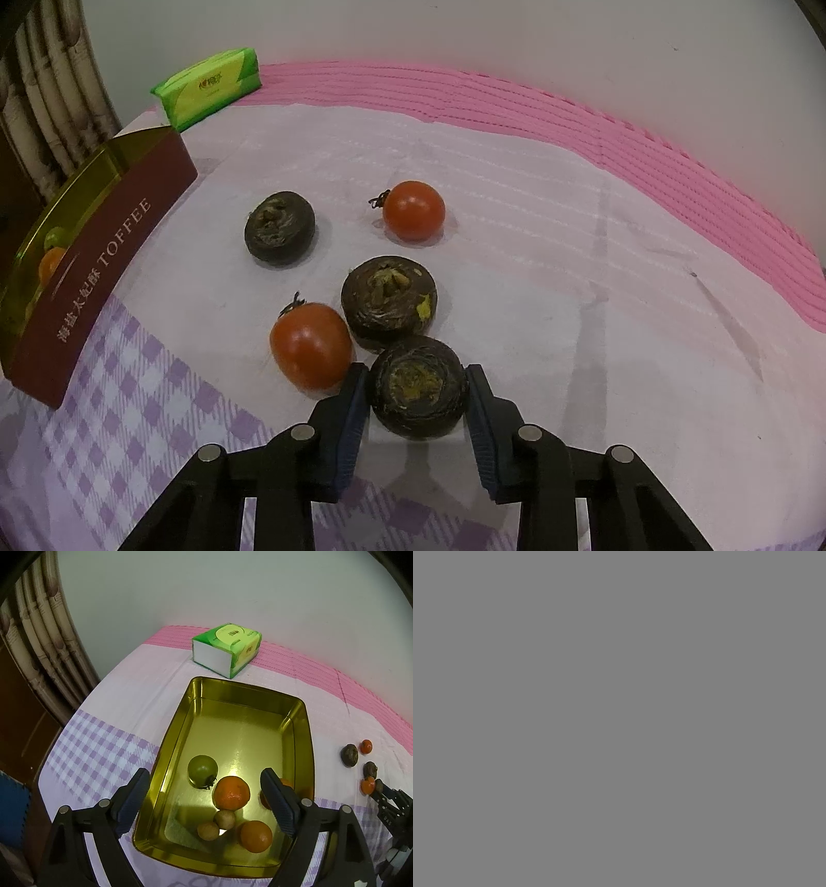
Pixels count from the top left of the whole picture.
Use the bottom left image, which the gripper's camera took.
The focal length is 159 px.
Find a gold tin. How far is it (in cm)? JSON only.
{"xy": [299, 716], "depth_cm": 21.3}
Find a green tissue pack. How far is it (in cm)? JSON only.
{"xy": [227, 649], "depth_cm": 25.1}
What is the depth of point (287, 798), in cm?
7.3
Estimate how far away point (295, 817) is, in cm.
6.1
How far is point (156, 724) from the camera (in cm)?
23.7
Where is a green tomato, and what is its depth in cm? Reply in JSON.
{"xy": [202, 771], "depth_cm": 16.7}
